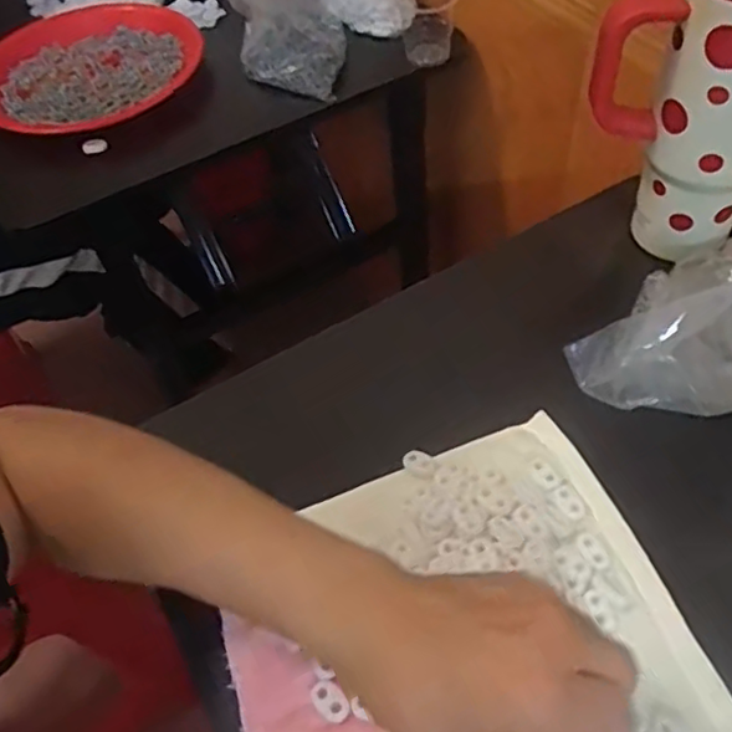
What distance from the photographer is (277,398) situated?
21.51 inches

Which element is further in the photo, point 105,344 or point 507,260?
point 105,344

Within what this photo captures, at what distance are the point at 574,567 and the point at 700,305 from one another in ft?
0.53

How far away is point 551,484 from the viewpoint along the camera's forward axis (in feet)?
1.47

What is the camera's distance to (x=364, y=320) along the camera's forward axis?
1.797ft

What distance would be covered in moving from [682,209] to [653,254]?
5.2 cm

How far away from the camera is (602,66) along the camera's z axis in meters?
0.46

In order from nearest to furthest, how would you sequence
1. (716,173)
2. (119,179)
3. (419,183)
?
(716,173)
(119,179)
(419,183)

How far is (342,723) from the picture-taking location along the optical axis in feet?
1.26

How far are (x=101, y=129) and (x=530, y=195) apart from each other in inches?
19.35

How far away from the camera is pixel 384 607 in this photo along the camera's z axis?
1.027ft

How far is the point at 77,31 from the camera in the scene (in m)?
0.87

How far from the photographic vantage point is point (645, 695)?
14.76 inches

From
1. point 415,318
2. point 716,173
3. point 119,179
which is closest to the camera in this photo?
point 716,173

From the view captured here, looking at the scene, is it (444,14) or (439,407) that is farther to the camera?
(444,14)

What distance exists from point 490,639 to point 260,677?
163 millimetres

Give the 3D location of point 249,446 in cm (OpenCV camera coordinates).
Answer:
(-8.7, 6.0, 55.5)

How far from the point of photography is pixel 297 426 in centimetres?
56.3

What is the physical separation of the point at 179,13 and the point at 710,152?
25.34 inches

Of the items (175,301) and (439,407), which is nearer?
(439,407)

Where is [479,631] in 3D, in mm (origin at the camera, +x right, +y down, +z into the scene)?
(45, 104, 296)

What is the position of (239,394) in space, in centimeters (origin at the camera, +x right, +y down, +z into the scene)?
(-9.1, 2.0, 53.4)

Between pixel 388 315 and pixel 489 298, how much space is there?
7.8 cm
